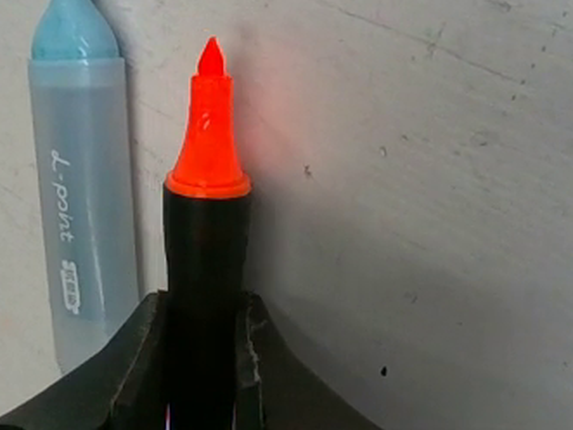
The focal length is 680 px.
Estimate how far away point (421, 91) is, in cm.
12.2
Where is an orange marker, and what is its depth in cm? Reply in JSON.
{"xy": [208, 186], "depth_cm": 12.6}
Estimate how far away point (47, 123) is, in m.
0.150
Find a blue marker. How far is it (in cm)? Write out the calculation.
Location: (78, 68)
Edge pixels: (37, 158), (129, 151)
Span in the image = √((129 − 37)² + (158 − 151)²) = 92 px
True span ≈ 2.1 cm
Depth = focal length × true span ÷ span in the image = 680 × 2.1 ÷ 92 = 15.5 cm
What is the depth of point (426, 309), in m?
0.131
